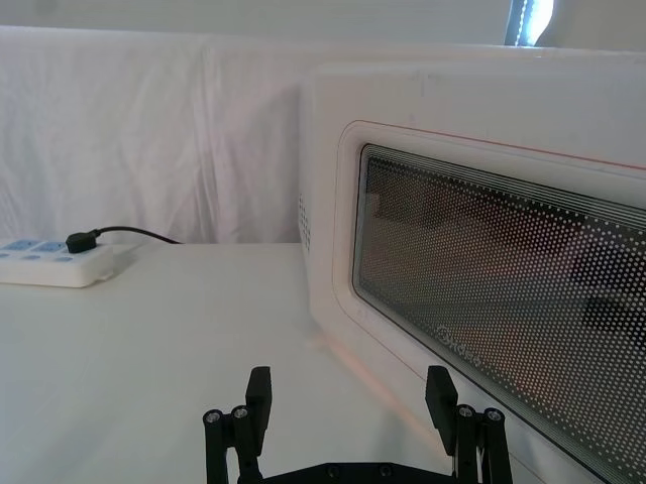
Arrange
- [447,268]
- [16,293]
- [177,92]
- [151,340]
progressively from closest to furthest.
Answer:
[447,268] → [151,340] → [16,293] → [177,92]

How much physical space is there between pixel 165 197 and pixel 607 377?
2.078 feet

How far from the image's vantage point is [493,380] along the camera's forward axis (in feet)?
0.746

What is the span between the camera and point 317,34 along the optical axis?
2.682 feet

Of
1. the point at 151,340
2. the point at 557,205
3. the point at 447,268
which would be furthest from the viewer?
the point at 151,340

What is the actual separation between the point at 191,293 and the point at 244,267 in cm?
9.2

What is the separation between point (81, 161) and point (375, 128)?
550 millimetres

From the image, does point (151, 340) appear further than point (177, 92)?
No

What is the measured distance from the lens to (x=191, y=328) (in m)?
0.407

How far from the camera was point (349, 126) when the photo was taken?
299 mm

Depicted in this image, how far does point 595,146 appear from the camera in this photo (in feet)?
0.515

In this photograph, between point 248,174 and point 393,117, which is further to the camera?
point 248,174

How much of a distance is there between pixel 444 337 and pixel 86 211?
0.622 metres

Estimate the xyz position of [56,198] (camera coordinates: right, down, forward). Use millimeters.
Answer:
(-436, -71, 638)

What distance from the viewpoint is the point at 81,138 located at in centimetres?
61.1

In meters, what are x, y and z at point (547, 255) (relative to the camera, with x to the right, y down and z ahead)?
(0.105, 0.006, 0.189)

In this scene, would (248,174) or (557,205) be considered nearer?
(557,205)

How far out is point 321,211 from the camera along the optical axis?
35.1 cm

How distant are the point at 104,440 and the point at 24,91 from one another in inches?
21.82

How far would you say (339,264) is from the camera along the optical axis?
13.94 inches

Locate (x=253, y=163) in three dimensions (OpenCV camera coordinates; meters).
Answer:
(-0.119, -0.128, 0.654)

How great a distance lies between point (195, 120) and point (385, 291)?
46.2 centimetres

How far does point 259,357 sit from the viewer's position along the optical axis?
1.201 ft
